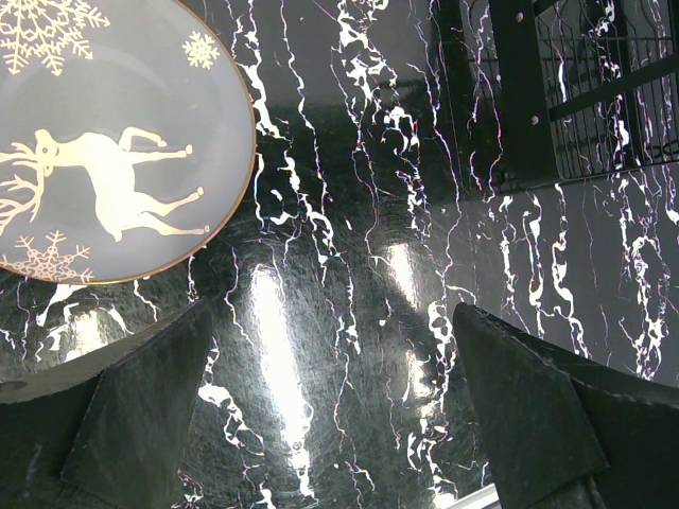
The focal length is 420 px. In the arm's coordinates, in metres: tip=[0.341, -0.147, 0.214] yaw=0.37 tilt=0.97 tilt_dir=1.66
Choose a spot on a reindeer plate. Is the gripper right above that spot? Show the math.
Reindeer plate: pixel (128, 126)
Spot straight below the gripper: (244, 292)
Gap right in the picture ≈ -0.088 m
Gap up in the picture ≈ 0.118 m
Picture right, in the arm's axes = (cos(yaw), sin(yaw)) = (cos(0.37), sin(0.37)) = (0.932, 0.362)
Picture up, in the arm's axes = (-sin(yaw), cos(yaw)) = (-0.362, 0.932)
Move = gap right · picture right + gap up · picture up = -0.088 · (0.932, 0.362) + 0.118 · (-0.362, 0.932) = (-0.125, 0.078) m
Target = tip + move = (0.341, -0.147) + (-0.125, 0.078) = (0.216, -0.069) m
Length of the move = √((-0.125)² + 0.078²) = 0.147 m
Lined up (within 0.02 m)? 0.147 ≥ 0.02, so no
